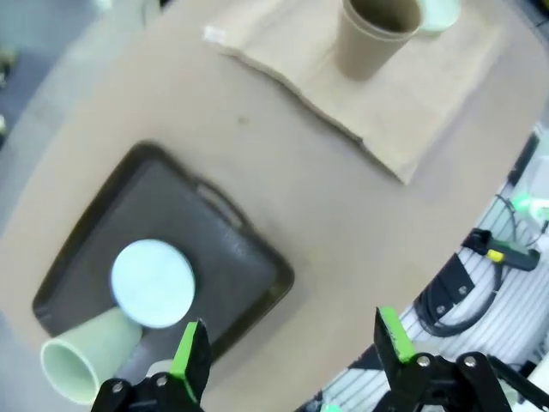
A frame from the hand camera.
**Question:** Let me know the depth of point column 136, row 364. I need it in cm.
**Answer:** It's roughly 43.2 centimeters from the lens.

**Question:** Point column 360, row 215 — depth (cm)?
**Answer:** About 41.9 centimeters.

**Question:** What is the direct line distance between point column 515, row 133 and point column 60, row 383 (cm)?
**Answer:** About 77.0 centimeters.

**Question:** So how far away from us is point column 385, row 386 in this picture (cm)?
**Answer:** That's 57.9 centimeters.

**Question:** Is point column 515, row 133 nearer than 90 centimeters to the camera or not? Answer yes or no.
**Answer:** Yes.

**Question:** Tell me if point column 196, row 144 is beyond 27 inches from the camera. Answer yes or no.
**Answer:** No.

